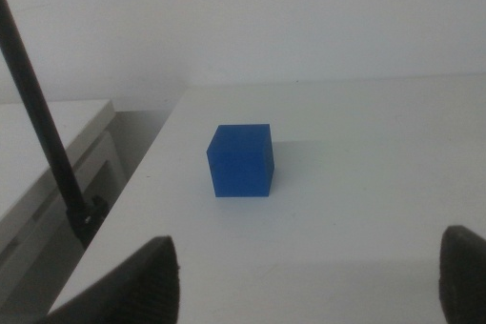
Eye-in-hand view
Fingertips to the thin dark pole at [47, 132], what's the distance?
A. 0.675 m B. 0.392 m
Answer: B.
